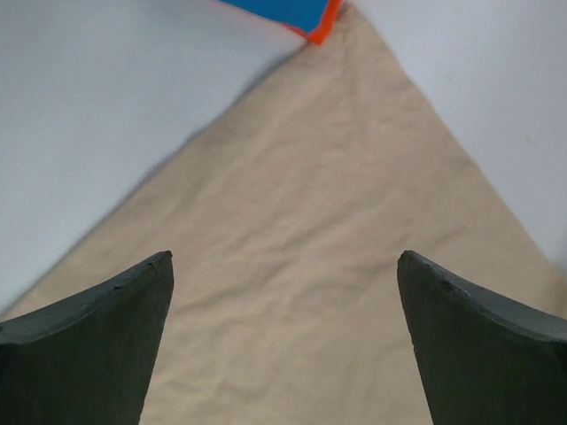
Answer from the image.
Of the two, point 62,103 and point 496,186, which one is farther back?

Of point 62,103 and point 496,186, the more distant from the viewpoint is point 496,186.

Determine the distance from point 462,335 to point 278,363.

Point 462,335 and point 278,363 sit about 9.8 inches from each other.

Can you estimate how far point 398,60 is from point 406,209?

The vector from point 406,209 to point 398,60 has a length of 5.2 inches.

